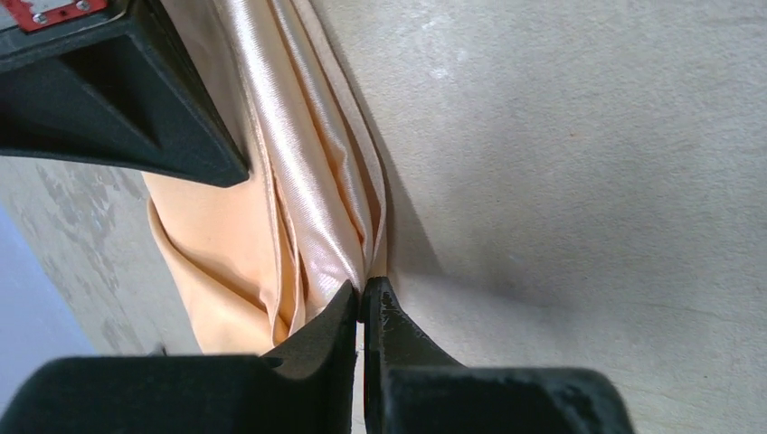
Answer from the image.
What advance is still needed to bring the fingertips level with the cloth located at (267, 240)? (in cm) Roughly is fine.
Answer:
3 cm
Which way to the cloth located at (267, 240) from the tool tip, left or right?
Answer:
left
